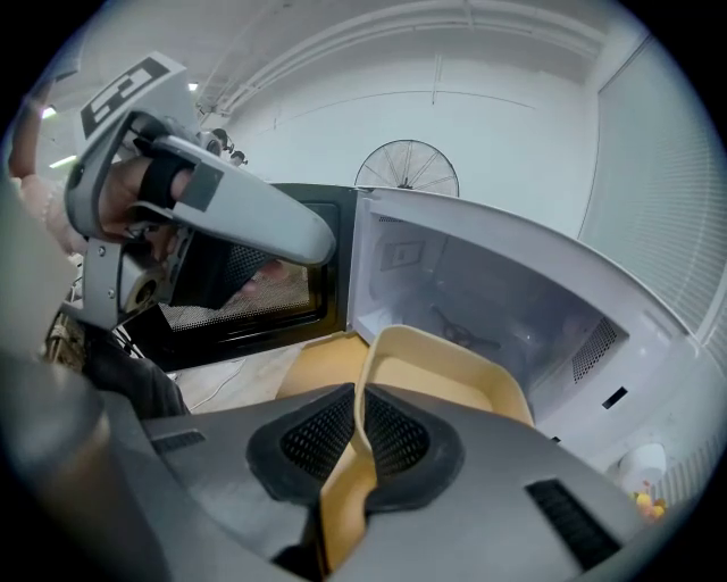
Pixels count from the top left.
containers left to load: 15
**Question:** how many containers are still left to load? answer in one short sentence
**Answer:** there are 15 containers left to load.

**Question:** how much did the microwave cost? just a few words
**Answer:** can't tell from the photo

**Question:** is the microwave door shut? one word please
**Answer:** no

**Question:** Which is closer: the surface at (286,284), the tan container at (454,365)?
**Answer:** The tan container at (454,365).

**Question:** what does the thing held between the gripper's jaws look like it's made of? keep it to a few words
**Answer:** looks like plastic

